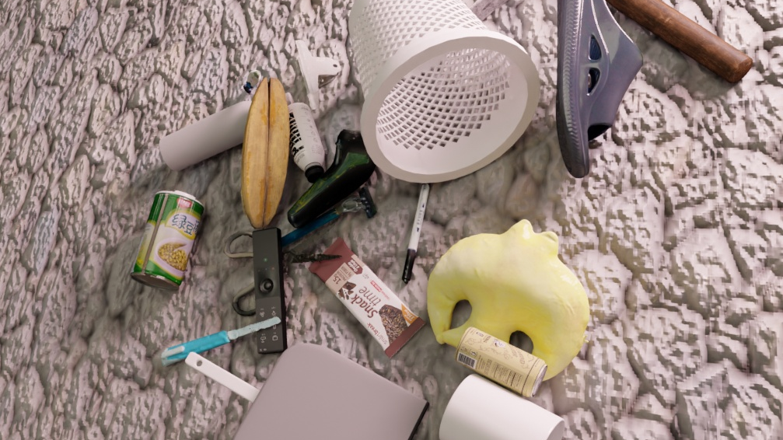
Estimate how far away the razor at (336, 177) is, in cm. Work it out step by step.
Edge pixels: (359, 132), (296, 227)
Real size parallel to the image plane ≈ 13.9 cm
Size in the image = √((359 − 296)² + (227 − 132)²) = 114 px
Focal length ≈ 710 px
Distance from the camera = focal length × real size ÷ size in the image = 710 × 13.9 ÷ 114 = 86.6 cm
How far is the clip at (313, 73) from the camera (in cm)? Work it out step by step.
Edge pixels: (297, 39), (317, 113)
Real size parallel to the image plane ≈ 10.5 cm
Size in the image = √((317 − 297)² + (113 − 39)²) = 77 px
Distance from the camera = focal length × real size ÷ size in the image = 710 × 10.5 ÷ 77 = 96.8 cm
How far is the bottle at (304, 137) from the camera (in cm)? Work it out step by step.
Edge pixels: (306, 104), (309, 181)
Real size parallel to the image plane ≈ 10.1 cm
Size in the image = √((309 − 306)² + (181 − 104)²) = 77 px
Distance from the camera = focal length × real size ÷ size in the image = 710 × 10.1 ÷ 77 = 93.1 cm
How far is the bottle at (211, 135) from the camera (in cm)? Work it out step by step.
Edge pixels: (160, 153), (248, 112)
Real size parallel to the image plane ≈ 13.5 cm
Size in the image = √((248 − 160)² + (153 − 112)²) = 97 px
Distance from the camera = focal length × real size ÷ size in the image = 710 × 13.5 ÷ 97 = 98.8 cm
